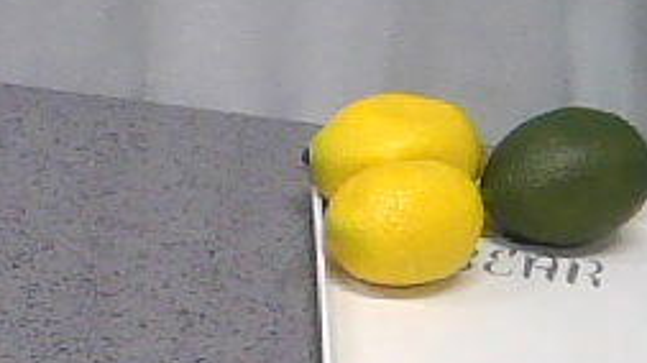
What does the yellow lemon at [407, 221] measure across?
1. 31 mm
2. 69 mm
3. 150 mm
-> 2
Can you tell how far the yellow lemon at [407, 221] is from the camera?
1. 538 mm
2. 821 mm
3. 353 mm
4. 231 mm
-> 1
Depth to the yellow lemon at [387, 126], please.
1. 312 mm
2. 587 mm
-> 2
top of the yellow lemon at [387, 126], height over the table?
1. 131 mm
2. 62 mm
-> 2
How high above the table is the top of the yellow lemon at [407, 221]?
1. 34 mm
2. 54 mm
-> 2
